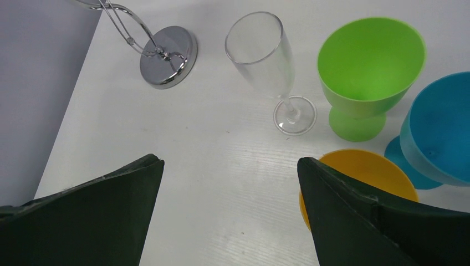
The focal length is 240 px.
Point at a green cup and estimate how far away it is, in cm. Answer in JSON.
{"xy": [372, 52], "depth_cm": 23.7}
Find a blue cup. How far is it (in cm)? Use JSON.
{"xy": [434, 147], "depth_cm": 25.6}
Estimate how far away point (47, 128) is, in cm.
65.7
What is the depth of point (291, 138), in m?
0.383
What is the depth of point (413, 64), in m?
0.203
